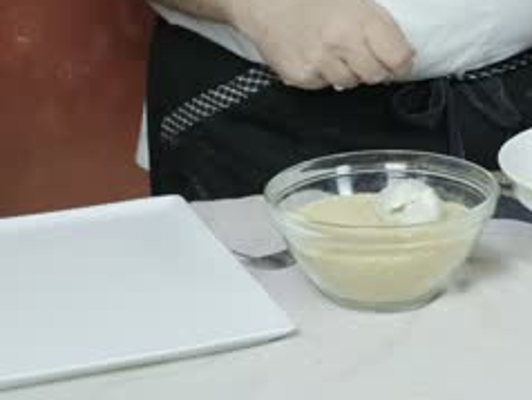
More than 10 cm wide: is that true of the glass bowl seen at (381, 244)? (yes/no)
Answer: Yes.
